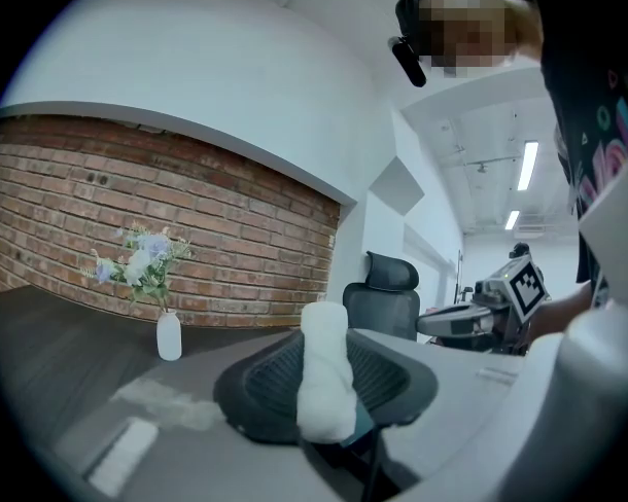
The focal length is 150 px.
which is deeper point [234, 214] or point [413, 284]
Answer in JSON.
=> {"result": "point [413, 284]"}
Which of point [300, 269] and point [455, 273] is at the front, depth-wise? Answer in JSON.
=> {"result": "point [300, 269]"}
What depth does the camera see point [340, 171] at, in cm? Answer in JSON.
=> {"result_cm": 67.3}
